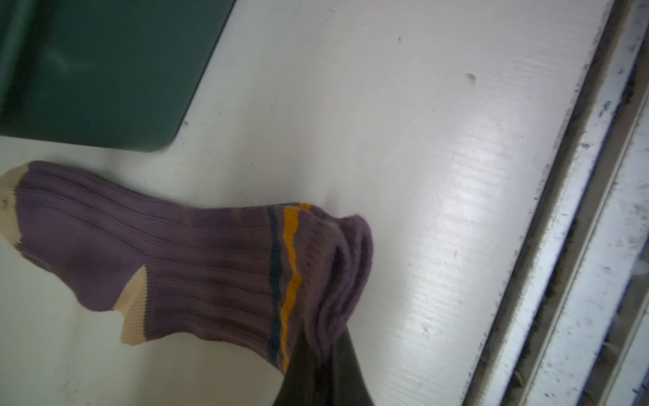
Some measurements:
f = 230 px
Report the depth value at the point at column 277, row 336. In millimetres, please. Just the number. 140
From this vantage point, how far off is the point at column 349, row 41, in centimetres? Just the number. 13.5
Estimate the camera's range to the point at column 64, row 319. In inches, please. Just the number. 7.6
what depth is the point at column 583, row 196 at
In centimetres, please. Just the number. 11.1
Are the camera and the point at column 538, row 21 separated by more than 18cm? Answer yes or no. no
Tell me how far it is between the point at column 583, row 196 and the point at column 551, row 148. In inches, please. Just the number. 1.0
